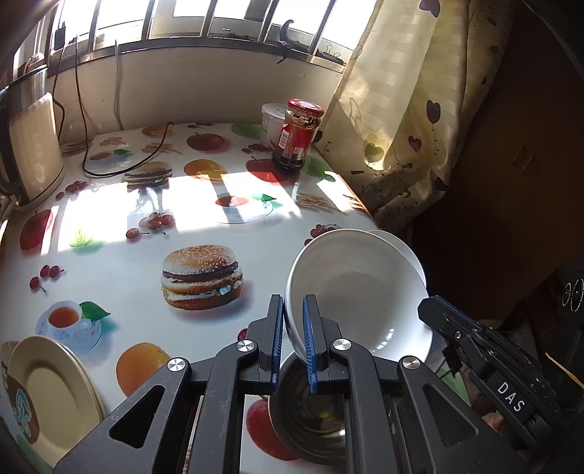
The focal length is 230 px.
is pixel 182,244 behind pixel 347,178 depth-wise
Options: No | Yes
No
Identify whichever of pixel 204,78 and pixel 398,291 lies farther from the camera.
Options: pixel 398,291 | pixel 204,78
pixel 204,78
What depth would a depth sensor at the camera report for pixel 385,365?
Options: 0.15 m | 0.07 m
0.07 m
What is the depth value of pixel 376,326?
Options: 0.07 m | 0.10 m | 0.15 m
0.15 m
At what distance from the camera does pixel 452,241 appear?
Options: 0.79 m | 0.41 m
0.79 m
